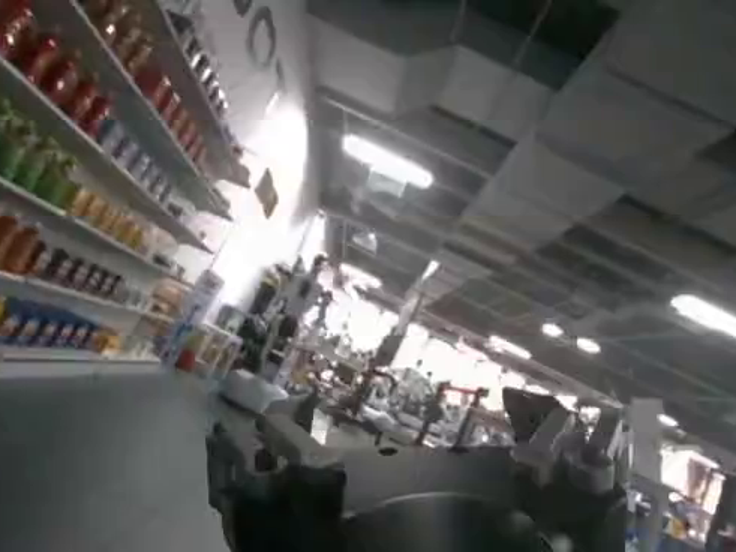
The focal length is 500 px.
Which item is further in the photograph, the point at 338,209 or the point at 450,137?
the point at 338,209

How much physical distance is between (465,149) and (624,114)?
293.0 cm

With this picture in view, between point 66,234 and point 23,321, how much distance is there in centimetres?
47.1

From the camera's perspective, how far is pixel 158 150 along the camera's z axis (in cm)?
307.8

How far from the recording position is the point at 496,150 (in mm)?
6302

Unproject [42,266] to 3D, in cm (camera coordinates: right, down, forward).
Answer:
(-154.2, -4.5, 241.6)

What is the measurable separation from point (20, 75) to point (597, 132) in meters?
3.830

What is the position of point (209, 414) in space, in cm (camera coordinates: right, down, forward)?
(-125.3, 109.8, 396.5)

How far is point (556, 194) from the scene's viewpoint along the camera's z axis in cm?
546.0

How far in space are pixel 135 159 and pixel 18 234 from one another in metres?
0.775

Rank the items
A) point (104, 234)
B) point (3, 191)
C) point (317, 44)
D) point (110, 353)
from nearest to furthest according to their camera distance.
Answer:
point (3, 191)
point (104, 234)
point (110, 353)
point (317, 44)

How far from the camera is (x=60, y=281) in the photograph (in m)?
2.643

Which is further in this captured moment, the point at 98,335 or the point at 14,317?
the point at 98,335

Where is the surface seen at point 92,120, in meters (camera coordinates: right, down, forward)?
(-1.156, -0.650, 2.140)

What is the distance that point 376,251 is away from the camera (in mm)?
10562

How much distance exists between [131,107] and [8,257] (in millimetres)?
913

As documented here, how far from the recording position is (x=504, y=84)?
463.0 centimetres

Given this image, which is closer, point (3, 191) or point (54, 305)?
point (3, 191)

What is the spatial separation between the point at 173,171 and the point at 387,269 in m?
7.298

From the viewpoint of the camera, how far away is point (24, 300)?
243.7cm

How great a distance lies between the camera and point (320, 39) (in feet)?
17.686

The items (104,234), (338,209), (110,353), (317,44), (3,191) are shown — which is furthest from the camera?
(338,209)

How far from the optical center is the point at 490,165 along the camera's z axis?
6260mm
